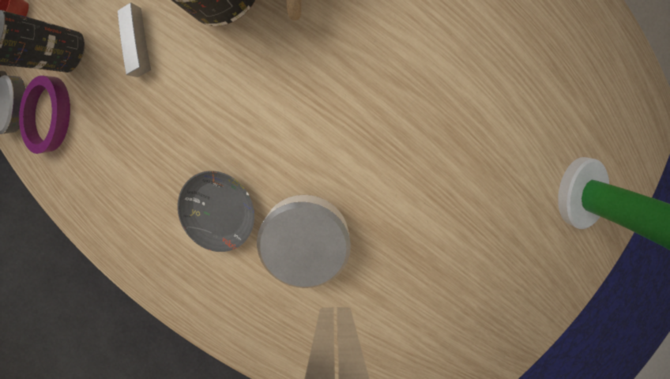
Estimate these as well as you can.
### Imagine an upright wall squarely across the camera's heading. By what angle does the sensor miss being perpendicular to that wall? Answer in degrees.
12°

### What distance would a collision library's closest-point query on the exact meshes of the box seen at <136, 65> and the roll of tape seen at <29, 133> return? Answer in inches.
4.6 in

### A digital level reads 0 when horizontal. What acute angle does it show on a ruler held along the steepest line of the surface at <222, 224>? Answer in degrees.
0°

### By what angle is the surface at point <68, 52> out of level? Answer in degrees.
90°

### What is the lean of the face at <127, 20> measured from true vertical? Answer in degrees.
89°

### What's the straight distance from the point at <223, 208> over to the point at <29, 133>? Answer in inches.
12.3 in

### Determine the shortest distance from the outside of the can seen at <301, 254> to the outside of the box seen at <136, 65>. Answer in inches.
7.7 in

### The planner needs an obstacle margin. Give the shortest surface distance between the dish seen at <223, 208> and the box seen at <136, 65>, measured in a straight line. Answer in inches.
4.9 in

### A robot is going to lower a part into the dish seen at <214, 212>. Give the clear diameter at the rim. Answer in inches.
3.1 in

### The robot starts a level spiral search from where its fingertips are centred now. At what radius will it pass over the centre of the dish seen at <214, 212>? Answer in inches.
4.5 in

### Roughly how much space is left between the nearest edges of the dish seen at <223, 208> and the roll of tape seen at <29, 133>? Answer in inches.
7.7 in

